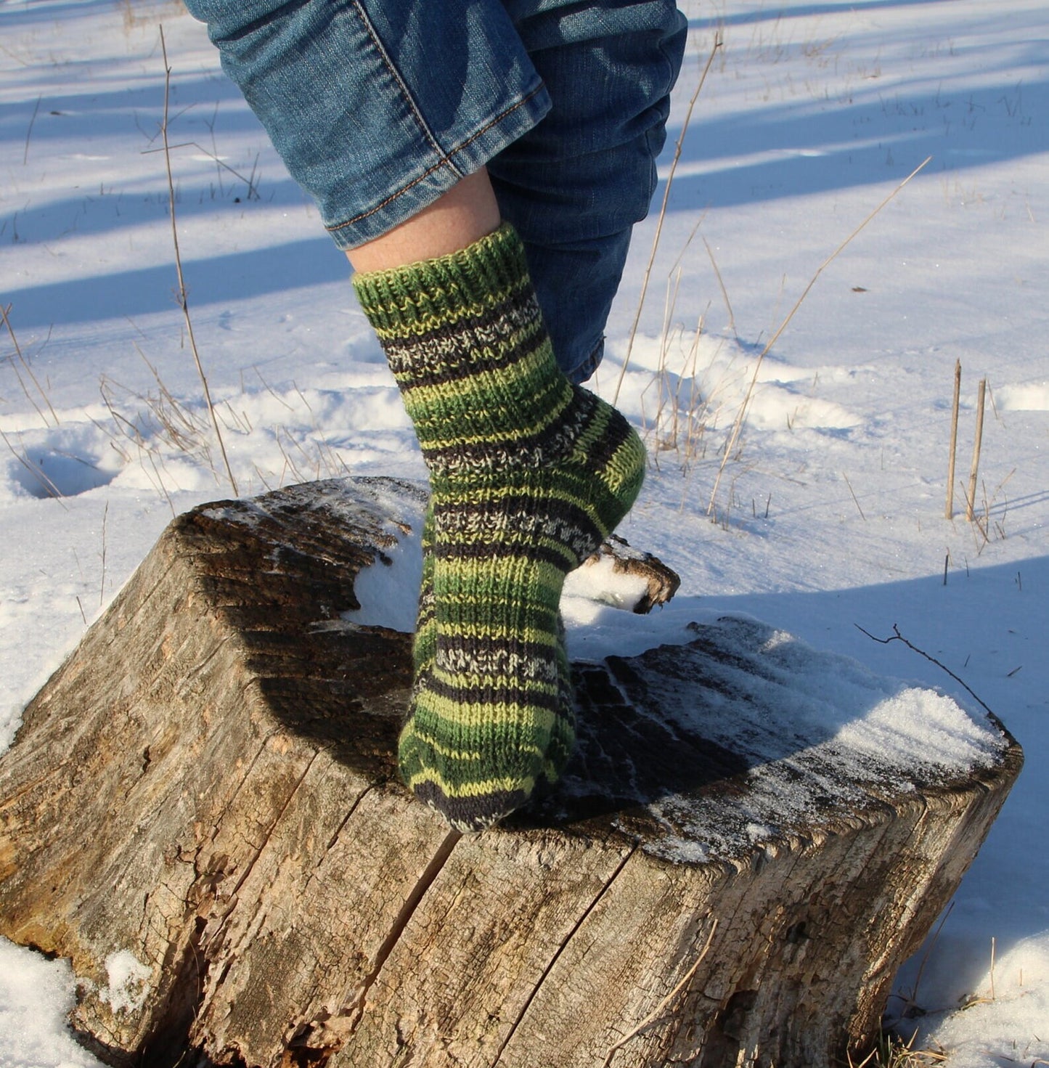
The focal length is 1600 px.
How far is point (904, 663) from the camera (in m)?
1.300
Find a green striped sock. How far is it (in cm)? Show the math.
Pixel: (495, 520)
Opposite edges: (491, 238), (503, 815)
Span in the image = sqrt((503 - 491)^2 + (815 - 238)^2) = 577 px
Real span: about 30.3 cm
Distance = focal length * real span / span in the image = 1600 * 30.3 / 577 = 84.0 cm
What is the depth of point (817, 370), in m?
1.976
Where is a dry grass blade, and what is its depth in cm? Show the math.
Pixel: (179, 272)
Opposite edges: (160, 29), (234, 494)
Span in the image = sqrt((234 - 160)^2 + (494 - 29)^2) = 471 px
Real span: about 42.4 cm
Distance = focal length * real span / span in the image = 1600 * 42.4 / 471 = 144.0 cm
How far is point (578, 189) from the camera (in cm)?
92.4
